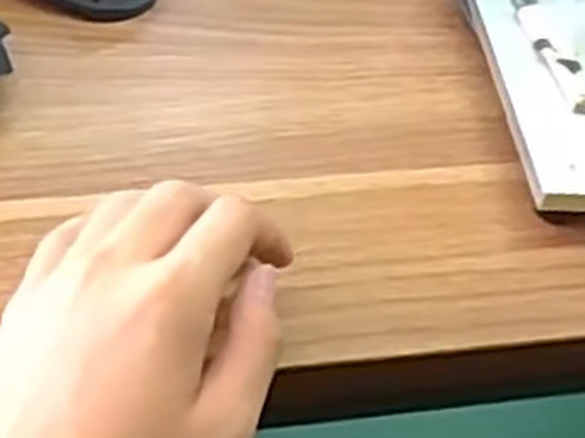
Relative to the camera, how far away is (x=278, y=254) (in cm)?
37.2

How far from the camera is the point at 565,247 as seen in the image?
17.33 inches

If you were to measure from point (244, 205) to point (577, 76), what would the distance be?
7.74 inches

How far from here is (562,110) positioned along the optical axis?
0.46 metres

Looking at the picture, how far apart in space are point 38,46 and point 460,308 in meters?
0.23

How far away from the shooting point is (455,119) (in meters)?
0.49

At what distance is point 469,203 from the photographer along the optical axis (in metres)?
0.45

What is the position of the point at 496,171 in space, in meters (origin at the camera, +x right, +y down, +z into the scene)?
(0.085, -0.020, 0.465)

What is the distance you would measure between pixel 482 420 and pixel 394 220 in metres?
0.08

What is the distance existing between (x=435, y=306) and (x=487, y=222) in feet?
0.17

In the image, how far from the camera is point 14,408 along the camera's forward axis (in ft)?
1.02

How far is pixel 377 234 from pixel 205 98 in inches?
4.12

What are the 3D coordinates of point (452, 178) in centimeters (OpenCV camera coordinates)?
(6.7, -1.7, 46.1)

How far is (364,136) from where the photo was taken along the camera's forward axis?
47.4cm

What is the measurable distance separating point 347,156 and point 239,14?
0.359ft

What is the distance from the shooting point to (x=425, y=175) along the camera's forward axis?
461 millimetres

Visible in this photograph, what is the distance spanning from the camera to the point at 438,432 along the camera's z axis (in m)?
0.40

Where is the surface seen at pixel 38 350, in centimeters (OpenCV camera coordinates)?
(-7.7, 4.0, 32.2)
